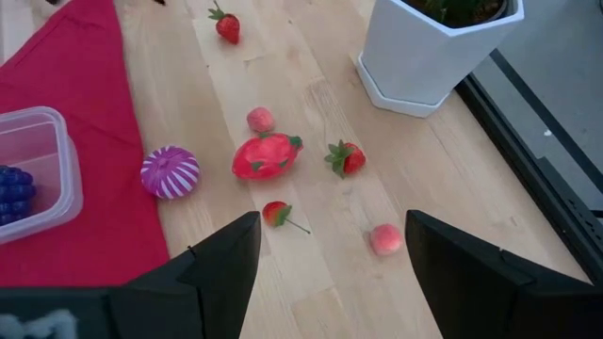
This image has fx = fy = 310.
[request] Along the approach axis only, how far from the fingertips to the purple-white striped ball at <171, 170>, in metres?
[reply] Around 0.179 m
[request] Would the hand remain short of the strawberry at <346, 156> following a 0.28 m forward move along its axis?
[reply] No
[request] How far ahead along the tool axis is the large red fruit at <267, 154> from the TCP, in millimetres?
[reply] Around 196 mm
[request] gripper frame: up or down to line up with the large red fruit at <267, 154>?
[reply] Down
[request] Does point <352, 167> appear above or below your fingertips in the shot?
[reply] Above
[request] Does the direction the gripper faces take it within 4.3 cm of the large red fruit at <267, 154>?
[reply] No
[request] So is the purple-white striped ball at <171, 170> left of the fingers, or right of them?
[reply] Left
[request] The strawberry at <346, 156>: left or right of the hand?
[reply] Right
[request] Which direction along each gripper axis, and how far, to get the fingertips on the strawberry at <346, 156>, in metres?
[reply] Right by 0.035 m, down by 0.045 m, forward by 0.216 m
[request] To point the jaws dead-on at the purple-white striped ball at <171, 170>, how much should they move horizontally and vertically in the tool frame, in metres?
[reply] Left by 0.138 m, down by 0.047 m
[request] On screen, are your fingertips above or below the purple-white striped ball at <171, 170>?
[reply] Below
